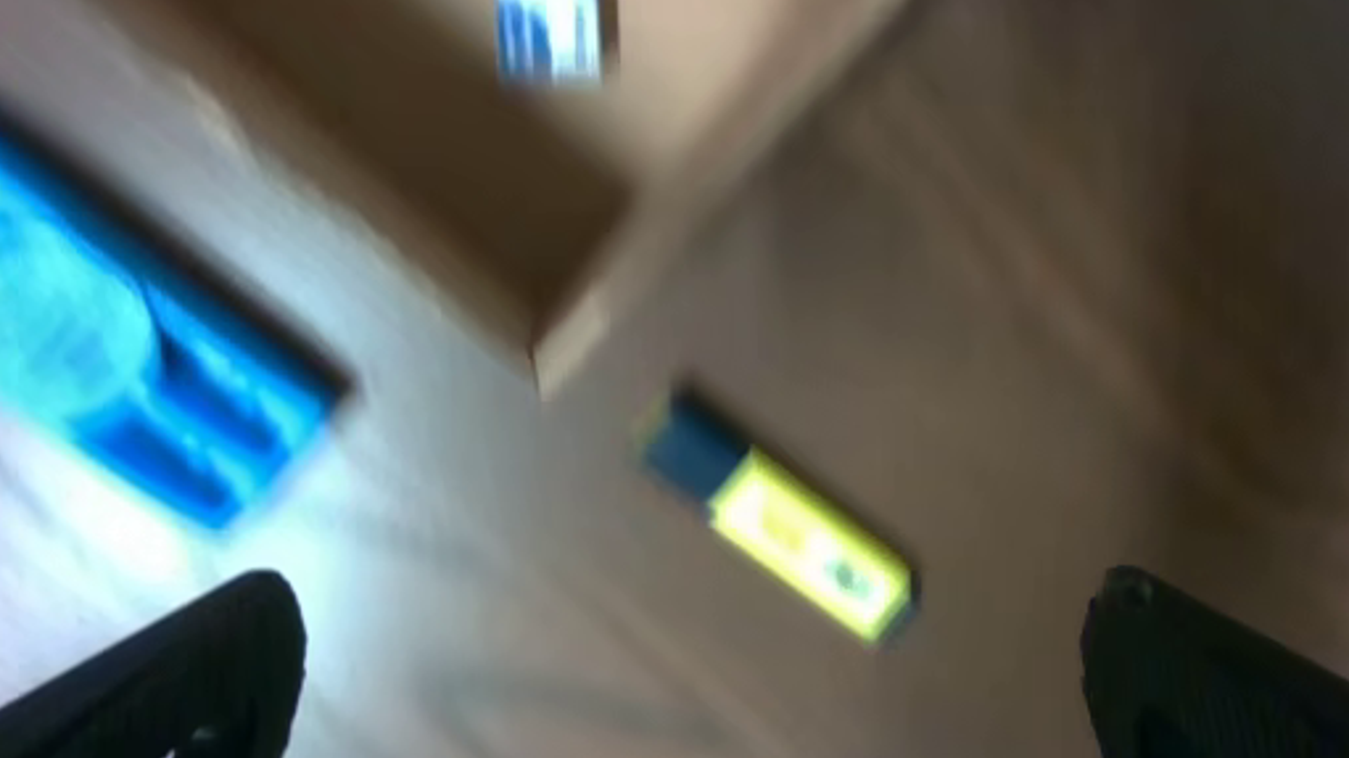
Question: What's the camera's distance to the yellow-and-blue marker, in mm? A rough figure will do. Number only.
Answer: 294

